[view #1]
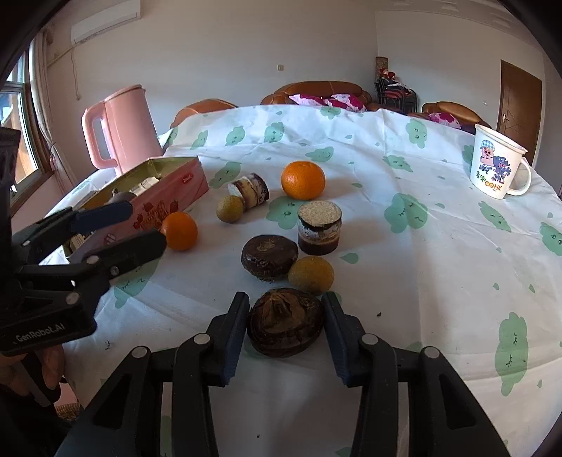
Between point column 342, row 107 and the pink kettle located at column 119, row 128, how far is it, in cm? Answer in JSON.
{"answer_cm": 269.0}
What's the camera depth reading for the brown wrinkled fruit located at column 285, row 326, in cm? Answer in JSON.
{"answer_cm": 9.6}
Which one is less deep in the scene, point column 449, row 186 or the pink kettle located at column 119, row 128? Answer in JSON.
{"answer": "point column 449, row 186"}
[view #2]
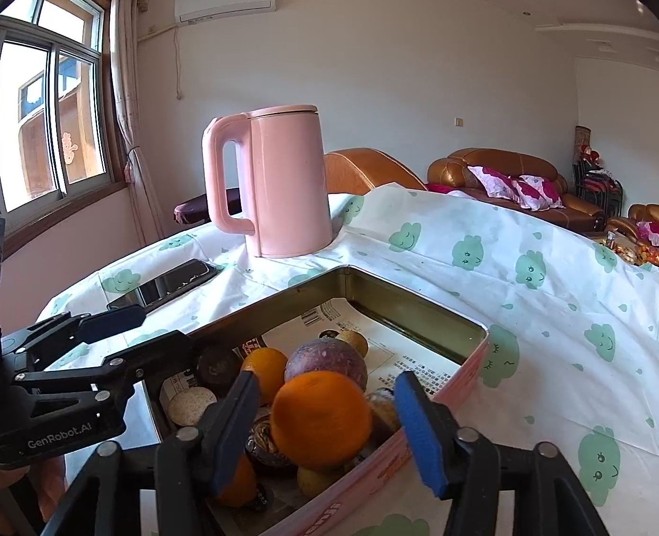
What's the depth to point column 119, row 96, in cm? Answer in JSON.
{"answer_cm": 129.3}
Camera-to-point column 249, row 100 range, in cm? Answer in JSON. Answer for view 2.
{"answer_cm": 198.0}
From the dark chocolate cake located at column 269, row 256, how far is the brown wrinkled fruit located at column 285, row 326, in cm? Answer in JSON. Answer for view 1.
{"answer_cm": 5.2}
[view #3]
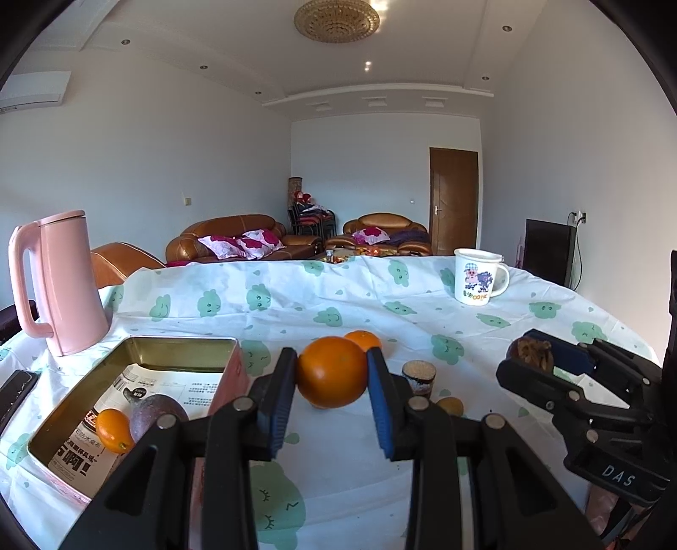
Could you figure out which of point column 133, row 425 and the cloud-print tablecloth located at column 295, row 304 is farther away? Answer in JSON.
{"answer": "cloud-print tablecloth located at column 295, row 304"}
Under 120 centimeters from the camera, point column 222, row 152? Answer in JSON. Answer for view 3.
{"answer": false}
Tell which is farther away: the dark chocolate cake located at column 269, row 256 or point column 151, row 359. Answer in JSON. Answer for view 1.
{"answer": "dark chocolate cake located at column 269, row 256"}
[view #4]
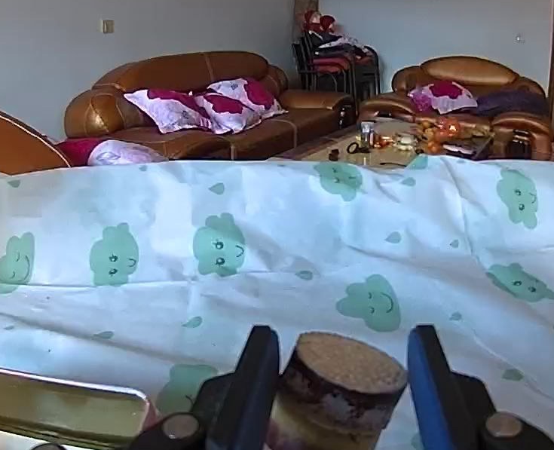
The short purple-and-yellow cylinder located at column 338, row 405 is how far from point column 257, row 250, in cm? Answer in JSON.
{"answer_cm": 27.6}
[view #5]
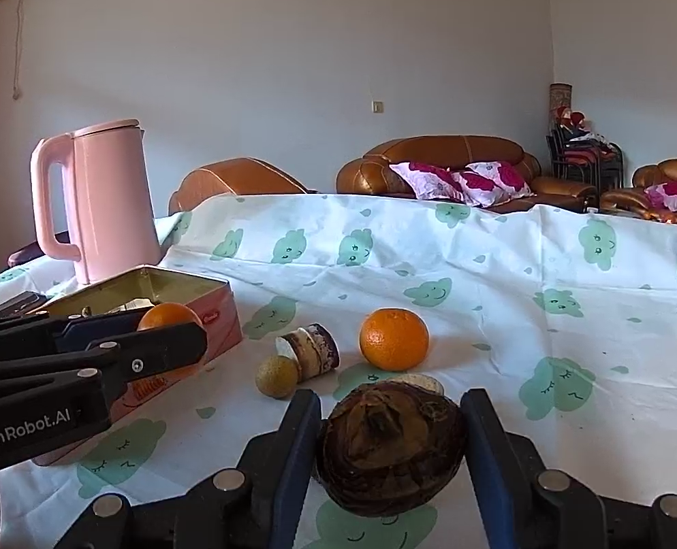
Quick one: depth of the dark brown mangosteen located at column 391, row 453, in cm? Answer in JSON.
{"answer_cm": 9.4}
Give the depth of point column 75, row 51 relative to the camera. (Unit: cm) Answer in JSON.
{"answer_cm": 185.4}
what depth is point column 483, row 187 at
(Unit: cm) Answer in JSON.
{"answer_cm": 277.6}
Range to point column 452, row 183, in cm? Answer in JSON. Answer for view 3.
{"answer_cm": 387.1}
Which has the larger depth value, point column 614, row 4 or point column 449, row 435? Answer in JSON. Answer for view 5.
{"answer": "point column 614, row 4"}
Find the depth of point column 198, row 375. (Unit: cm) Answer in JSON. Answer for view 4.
{"answer_cm": 24.6}
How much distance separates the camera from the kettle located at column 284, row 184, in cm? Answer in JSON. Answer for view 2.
{"answer_cm": 37.8}
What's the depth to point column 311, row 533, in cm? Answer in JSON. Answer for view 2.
{"answer_cm": 8.8}
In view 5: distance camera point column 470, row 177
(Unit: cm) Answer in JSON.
{"answer_cm": 282.3}
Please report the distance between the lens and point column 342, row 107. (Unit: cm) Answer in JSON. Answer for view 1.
{"answer_cm": 229.1}
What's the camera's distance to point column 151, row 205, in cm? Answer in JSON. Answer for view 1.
{"answer_cm": 19.6}
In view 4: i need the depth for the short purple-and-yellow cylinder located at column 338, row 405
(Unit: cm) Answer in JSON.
{"answer_cm": 10.4}
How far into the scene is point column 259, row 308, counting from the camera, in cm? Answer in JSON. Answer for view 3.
{"answer_cm": 42.6}
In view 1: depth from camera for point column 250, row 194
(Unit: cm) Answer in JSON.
{"answer_cm": 20.4}
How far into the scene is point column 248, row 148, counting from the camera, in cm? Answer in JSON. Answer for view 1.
{"answer_cm": 37.5}
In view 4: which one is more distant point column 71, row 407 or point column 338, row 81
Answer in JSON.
{"answer": "point column 338, row 81"}
